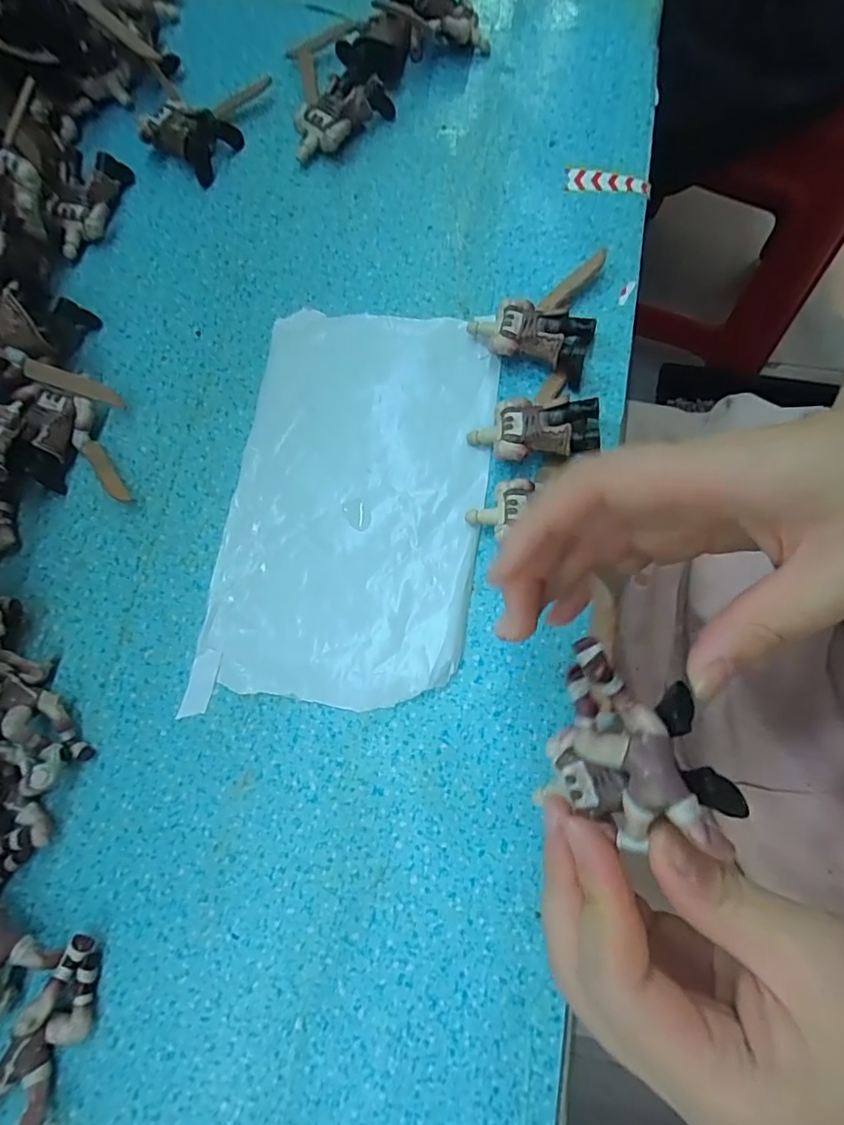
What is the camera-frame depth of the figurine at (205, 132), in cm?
32.3
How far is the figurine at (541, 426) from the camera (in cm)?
25.9
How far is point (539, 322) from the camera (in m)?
0.271
